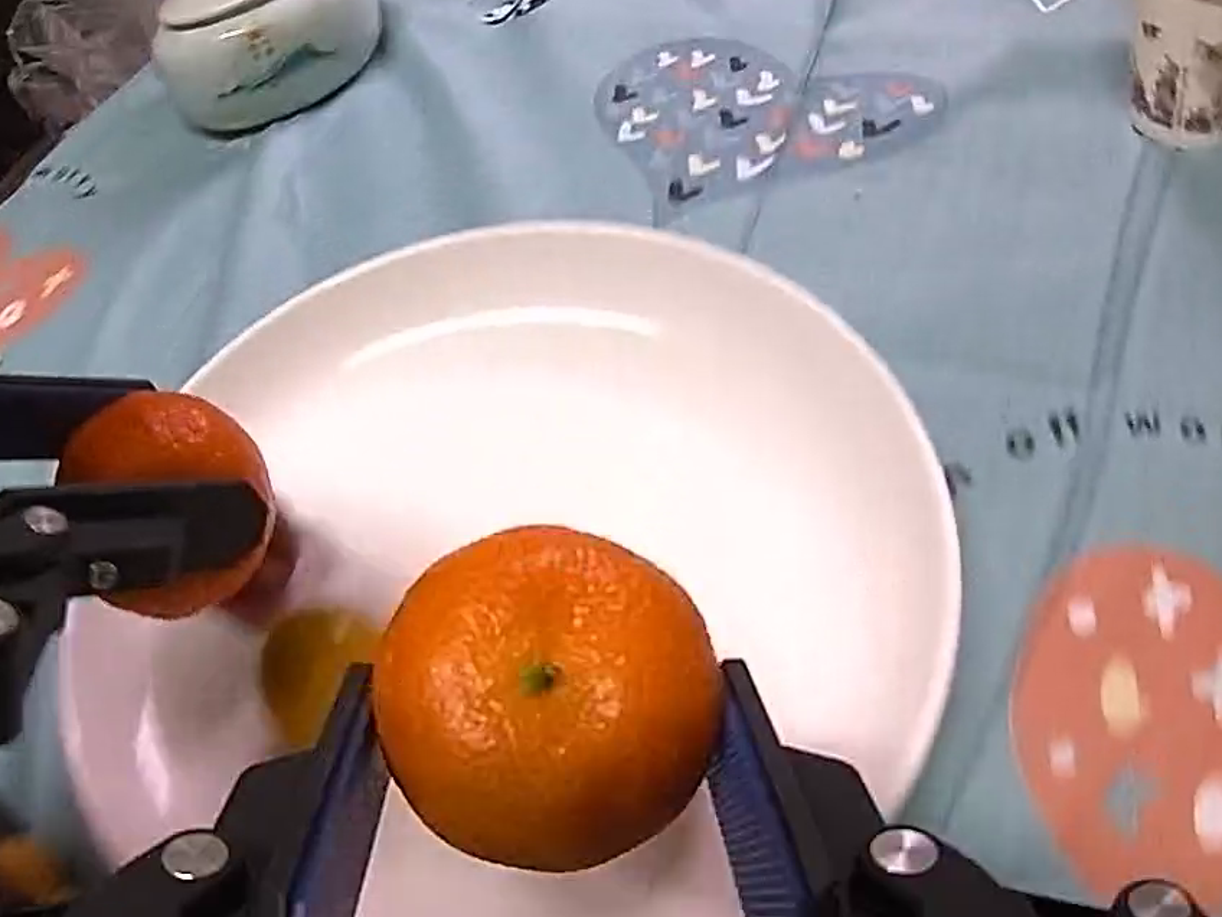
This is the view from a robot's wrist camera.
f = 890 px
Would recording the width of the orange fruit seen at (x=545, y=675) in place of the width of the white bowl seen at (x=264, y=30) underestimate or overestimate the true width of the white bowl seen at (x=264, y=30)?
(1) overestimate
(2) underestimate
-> 2
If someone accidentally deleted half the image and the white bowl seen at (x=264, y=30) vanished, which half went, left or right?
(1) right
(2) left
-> 2
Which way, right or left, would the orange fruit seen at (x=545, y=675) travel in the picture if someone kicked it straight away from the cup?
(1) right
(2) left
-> 2
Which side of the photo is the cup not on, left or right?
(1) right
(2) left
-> 2
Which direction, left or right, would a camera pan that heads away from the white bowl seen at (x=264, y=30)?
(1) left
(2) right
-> 2
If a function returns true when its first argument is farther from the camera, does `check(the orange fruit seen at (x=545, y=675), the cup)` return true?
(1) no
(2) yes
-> 1
